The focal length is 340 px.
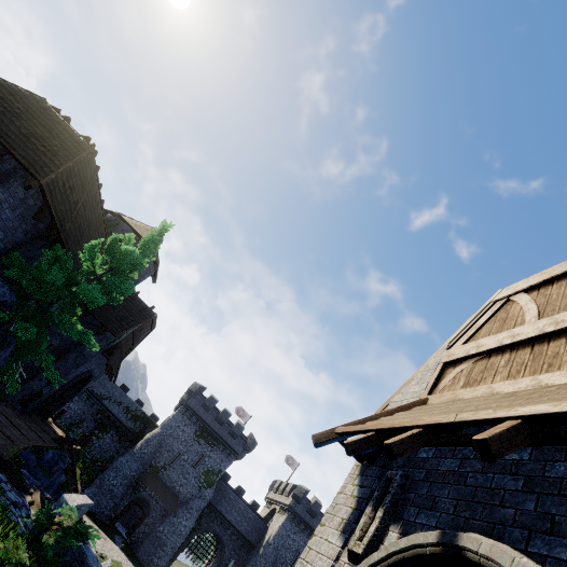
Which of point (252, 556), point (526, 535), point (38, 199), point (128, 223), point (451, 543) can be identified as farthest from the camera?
point (252, 556)

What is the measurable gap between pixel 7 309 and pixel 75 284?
295 centimetres

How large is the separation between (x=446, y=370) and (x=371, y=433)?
245cm

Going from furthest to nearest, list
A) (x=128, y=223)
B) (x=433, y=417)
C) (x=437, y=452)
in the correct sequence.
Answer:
(x=128, y=223), (x=437, y=452), (x=433, y=417)

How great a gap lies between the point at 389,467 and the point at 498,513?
219 cm

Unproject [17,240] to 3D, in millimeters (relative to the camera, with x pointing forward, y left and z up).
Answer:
(14019, 10123, 1587)

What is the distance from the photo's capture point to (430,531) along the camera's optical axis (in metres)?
3.43

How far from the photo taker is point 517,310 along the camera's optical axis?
6.04 m

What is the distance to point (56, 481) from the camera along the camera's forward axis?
16.7m

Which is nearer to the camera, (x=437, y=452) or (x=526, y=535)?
(x=526, y=535)

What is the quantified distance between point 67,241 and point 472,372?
16436 millimetres

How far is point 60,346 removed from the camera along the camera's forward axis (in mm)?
21176

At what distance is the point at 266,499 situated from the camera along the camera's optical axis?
2060 inches

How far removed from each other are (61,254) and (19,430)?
27.1 ft

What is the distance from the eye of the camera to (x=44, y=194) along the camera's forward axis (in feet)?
40.7

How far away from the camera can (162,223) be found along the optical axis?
53.6 feet

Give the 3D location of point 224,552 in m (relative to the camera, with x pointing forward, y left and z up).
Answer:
(43.01, 7.25, -34.07)

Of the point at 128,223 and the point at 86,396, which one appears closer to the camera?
the point at 128,223

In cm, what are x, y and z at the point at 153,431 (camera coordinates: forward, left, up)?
(4334, 1590, -1851)

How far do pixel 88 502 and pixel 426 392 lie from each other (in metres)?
11.5

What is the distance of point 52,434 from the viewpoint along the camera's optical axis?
21.5m

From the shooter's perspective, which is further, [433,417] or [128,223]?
[128,223]

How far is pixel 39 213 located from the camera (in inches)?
513
